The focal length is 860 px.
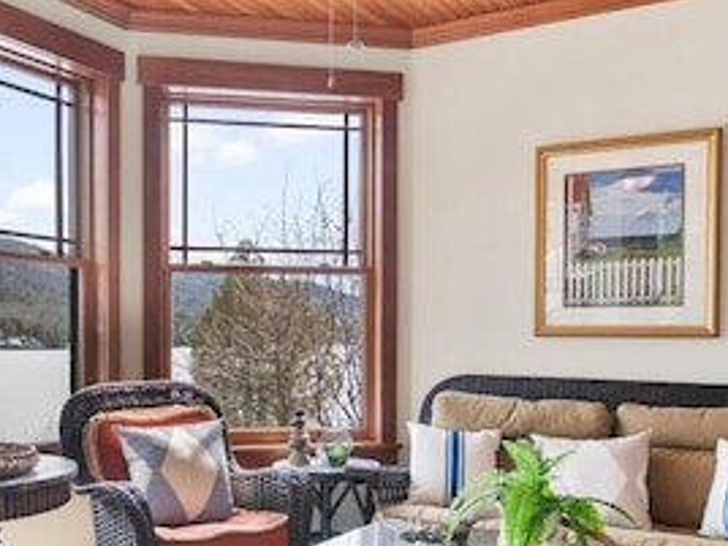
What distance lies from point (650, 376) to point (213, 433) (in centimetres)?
207

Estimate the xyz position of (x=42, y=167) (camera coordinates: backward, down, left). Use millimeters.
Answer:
(-3956, -498, 1530)

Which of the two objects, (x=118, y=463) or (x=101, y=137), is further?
(x=101, y=137)

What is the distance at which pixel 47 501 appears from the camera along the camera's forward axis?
251 cm

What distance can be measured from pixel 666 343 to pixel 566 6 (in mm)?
1681

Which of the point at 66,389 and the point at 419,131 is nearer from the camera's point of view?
the point at 66,389

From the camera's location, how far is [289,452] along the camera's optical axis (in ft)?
13.2

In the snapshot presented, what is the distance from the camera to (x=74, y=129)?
164 inches

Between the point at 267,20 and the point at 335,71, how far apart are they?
1.42ft

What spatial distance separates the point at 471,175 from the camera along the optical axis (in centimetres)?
460

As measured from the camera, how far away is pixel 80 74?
13.5 ft

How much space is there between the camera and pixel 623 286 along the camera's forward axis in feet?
13.8

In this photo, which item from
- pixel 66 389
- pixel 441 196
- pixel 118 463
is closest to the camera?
pixel 118 463

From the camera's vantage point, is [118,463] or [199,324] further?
[199,324]

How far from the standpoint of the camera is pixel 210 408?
12.3ft

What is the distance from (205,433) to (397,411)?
4.82 feet

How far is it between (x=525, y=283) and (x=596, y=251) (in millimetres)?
366

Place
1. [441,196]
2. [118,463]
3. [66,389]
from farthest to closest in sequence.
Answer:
[441,196], [66,389], [118,463]

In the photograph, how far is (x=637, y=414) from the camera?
3.90 meters

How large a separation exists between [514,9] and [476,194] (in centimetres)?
91

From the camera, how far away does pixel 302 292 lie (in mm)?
4551

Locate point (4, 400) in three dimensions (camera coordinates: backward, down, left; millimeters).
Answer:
(-3599, 565, 1603)

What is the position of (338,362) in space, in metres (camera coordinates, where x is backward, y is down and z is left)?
(-4.59, 0.49, 0.15)
